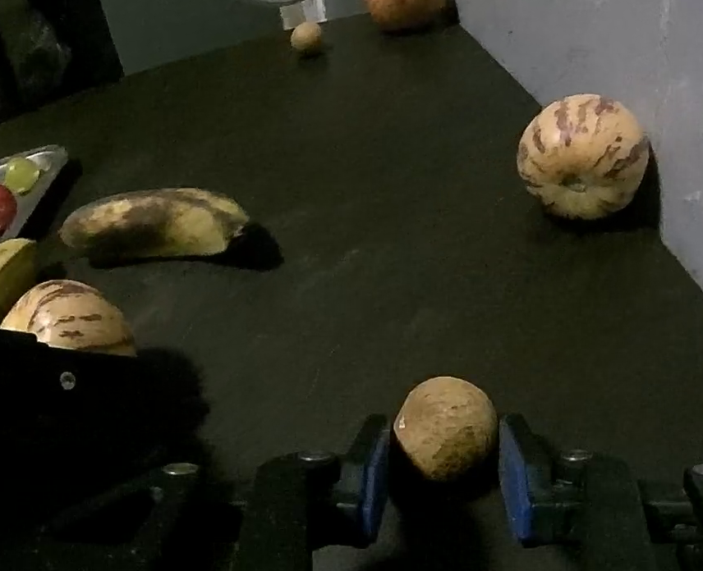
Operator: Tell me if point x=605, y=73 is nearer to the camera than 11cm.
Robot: No.
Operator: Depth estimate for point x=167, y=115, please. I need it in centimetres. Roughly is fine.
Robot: Looks like 43cm.
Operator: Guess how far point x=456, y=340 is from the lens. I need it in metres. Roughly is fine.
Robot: 0.21m, roughly.
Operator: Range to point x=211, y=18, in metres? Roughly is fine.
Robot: 1.12m, roughly.
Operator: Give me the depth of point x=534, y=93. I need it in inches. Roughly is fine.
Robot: Somewhere near 14in.
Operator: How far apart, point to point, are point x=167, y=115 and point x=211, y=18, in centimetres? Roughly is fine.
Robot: Approximately 81cm.
